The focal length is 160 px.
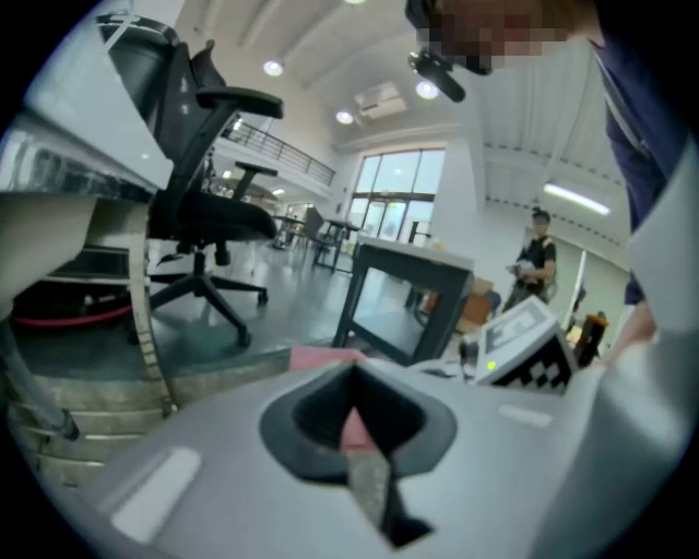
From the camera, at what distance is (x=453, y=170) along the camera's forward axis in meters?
3.409

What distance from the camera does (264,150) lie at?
4.086 metres

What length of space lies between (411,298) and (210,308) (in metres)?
1.125

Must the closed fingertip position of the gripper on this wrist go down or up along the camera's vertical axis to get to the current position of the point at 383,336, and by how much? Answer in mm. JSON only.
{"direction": "down", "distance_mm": 146}

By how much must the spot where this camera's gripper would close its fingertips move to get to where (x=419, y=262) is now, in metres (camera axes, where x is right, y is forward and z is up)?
(0.189, 0.337, 0.104)

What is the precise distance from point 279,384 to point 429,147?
6.243 meters

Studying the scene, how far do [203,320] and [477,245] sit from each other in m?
4.518

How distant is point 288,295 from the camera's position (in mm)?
1053

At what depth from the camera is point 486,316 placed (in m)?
1.333

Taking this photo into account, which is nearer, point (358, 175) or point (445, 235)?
point (445, 235)

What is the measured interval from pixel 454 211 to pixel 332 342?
170.17 inches

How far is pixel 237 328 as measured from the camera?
448 mm

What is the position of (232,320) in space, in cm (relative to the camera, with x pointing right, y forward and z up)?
(-37.8, 45.1, -12.9)

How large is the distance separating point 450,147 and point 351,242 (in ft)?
13.929

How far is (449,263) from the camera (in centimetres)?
37.6

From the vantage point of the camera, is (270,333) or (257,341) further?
(270,333)

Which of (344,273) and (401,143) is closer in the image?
(344,273)

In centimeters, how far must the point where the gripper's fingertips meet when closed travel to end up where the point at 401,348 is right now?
44.6

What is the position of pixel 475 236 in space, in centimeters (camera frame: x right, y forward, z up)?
(289.4, 322.1, 101.9)

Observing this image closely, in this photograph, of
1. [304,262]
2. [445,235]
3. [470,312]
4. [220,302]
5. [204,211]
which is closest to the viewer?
[204,211]

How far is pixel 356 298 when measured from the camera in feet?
2.043

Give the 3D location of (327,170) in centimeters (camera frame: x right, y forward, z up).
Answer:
(-94.6, 582.2, 436.8)

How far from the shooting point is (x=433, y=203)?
4.058 meters

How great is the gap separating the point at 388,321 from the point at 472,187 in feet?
14.676

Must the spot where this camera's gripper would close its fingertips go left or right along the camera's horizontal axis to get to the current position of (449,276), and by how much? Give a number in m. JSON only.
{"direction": "right", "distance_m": 0.251}

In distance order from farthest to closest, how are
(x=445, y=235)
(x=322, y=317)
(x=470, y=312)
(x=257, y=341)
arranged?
(x=445, y=235), (x=470, y=312), (x=322, y=317), (x=257, y=341)

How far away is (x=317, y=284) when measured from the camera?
1505 mm
